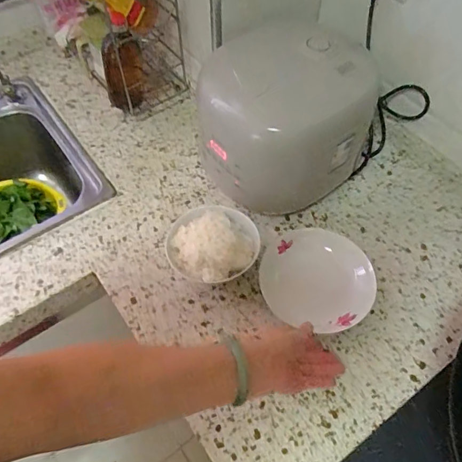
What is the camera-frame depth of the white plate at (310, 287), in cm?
63.2
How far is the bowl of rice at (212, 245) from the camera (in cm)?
63.7
